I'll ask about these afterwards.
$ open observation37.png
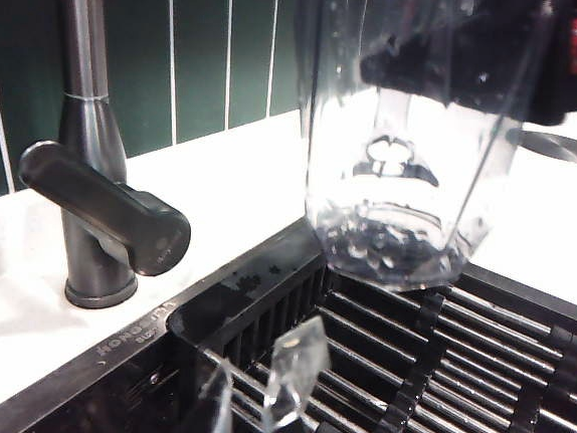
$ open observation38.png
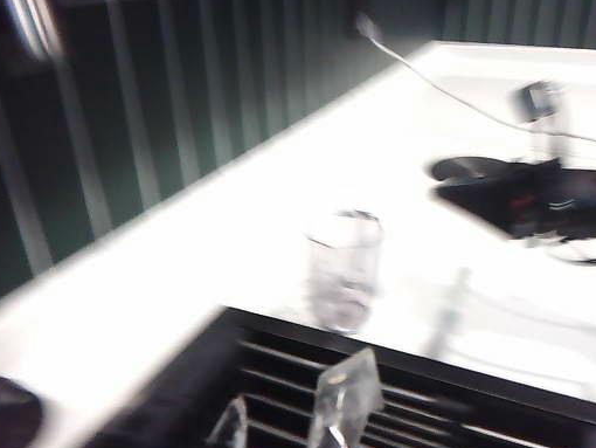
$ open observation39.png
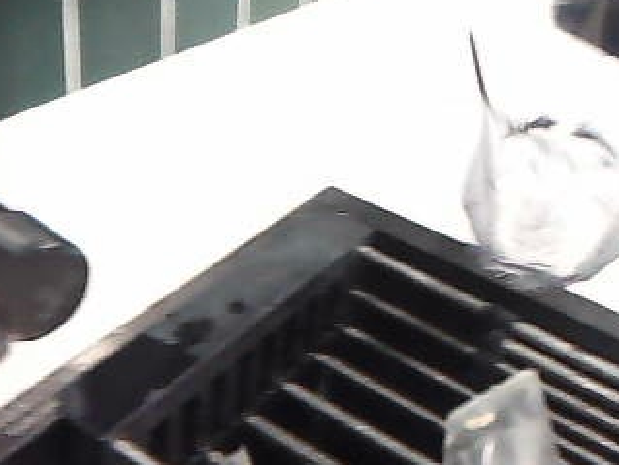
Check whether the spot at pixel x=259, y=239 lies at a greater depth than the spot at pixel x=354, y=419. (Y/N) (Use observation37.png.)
Y

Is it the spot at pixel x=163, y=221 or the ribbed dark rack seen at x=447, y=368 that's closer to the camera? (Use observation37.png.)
The spot at pixel x=163, y=221

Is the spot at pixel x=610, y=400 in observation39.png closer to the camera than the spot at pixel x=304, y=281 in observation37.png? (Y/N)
N

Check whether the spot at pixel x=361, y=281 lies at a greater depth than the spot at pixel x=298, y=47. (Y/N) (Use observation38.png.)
N

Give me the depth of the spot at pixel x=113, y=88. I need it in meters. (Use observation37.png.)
Around 0.370 metres

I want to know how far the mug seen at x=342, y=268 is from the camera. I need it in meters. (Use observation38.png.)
Around 0.487 metres

